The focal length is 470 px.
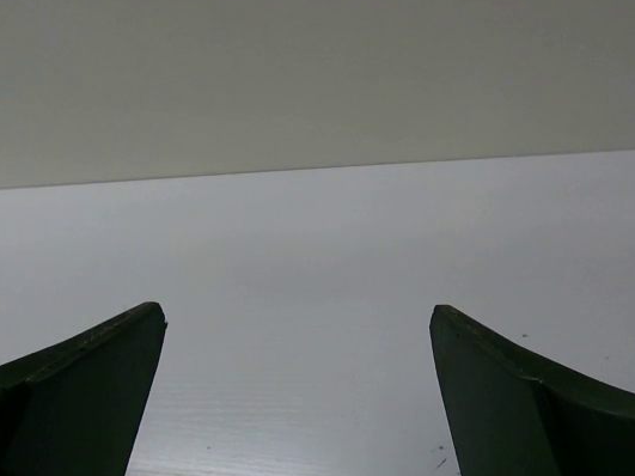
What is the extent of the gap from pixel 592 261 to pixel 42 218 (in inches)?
23.21

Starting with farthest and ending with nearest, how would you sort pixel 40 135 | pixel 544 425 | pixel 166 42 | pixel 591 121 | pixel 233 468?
1. pixel 40 135
2. pixel 591 121
3. pixel 233 468
4. pixel 166 42
5. pixel 544 425

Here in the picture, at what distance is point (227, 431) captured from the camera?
0.408 metres

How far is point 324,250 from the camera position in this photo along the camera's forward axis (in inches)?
18.60

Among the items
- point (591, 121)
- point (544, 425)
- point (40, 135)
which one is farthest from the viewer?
point (40, 135)

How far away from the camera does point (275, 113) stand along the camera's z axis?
434 millimetres

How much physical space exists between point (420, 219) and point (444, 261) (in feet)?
0.165

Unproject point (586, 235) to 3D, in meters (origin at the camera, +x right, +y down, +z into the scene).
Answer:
(0.250, -0.003, 0.435)

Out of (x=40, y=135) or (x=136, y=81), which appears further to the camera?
(x=40, y=135)

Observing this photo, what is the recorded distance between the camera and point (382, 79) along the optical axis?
1.285 feet

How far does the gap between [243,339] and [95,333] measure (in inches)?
13.49

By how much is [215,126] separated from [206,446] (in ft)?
0.970

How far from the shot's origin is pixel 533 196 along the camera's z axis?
0.461 m

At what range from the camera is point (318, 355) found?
1.397 feet

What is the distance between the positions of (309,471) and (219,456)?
3.16 inches

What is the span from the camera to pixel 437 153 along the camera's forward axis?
0.480 meters

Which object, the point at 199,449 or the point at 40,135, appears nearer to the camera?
the point at 199,449

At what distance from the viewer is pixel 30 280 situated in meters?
0.514

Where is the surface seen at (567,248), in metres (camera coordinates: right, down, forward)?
(0.230, 0.010, 0.432)

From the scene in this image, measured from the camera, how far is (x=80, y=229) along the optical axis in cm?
53.3

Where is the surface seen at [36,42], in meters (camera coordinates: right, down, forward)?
(-0.222, -0.155, 0.370)

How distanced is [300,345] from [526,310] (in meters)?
0.205

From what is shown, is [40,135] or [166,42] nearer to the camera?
[166,42]
